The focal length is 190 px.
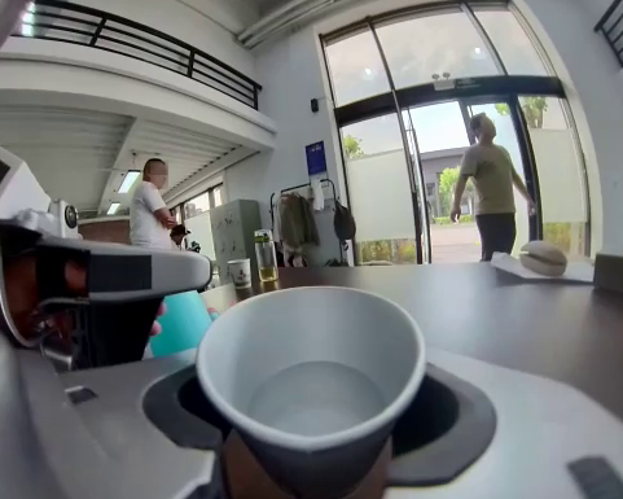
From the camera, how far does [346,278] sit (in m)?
0.56

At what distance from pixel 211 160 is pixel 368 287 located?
4.19 metres

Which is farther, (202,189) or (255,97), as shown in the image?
(202,189)

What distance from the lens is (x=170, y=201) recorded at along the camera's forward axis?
16.389 ft

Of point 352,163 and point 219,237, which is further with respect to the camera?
point 219,237

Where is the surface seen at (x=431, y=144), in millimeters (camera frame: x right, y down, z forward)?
(1518, -1326, 2046)

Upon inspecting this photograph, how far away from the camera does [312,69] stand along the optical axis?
2.35 meters

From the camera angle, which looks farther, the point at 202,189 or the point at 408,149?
the point at 202,189

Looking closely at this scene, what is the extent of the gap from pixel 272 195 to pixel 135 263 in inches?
112.40

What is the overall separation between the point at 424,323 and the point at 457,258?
252.3 cm

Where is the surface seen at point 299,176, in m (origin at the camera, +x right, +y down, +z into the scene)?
(-0.171, -1.058, 2.730)

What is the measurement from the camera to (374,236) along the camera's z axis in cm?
265.0

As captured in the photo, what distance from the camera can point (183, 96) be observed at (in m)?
1.61

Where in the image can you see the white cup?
(312, 372)

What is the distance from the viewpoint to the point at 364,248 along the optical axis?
2765 millimetres

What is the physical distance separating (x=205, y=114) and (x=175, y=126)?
26.03 inches

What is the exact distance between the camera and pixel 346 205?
2.64m

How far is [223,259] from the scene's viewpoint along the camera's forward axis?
3.32 m
